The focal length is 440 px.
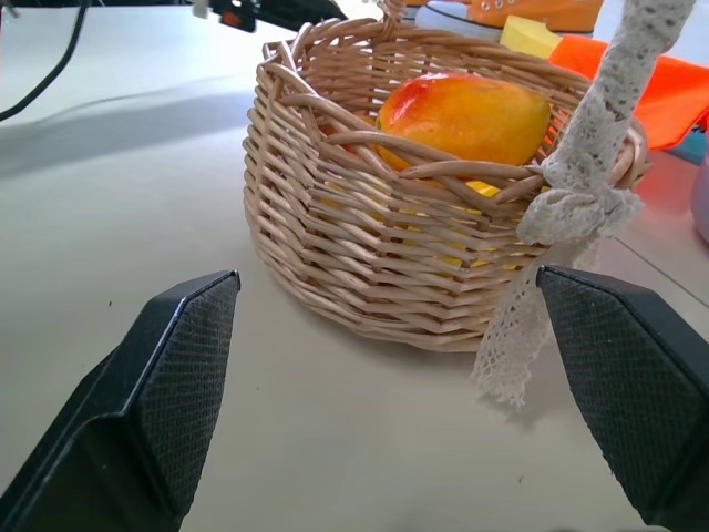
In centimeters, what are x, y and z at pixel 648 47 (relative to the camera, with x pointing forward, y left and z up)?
(13.4, -9.4, 6.8)

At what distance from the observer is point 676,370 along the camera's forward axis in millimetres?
61

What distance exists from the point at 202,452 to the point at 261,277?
6.87 inches

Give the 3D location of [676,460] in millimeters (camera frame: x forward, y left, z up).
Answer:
(61, -47, -28)

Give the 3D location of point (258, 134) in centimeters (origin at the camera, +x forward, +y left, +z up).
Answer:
(21.0, 4.3, 6.3)

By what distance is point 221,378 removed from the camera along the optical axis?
0.294ft

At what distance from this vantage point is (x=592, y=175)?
14.3 centimetres

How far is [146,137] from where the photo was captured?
357 mm

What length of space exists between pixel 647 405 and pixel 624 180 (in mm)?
140

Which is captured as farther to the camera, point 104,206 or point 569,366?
point 104,206

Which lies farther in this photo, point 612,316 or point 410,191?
point 410,191

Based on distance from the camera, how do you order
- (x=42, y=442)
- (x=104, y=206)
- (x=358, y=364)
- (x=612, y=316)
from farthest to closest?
(x=104, y=206)
(x=358, y=364)
(x=612, y=316)
(x=42, y=442)

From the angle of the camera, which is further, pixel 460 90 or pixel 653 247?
pixel 653 247

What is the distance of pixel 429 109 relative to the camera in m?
0.223

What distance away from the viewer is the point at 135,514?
0.063m

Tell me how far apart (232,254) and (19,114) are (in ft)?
0.849

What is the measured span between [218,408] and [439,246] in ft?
0.344

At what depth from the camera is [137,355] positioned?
0.212 ft

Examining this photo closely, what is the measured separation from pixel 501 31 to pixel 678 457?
708 mm

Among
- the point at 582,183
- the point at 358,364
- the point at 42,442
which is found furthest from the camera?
the point at 358,364

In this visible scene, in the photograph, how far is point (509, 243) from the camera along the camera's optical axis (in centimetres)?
16.3

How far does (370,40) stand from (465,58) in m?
0.064

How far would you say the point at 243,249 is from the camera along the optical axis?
26.5 centimetres
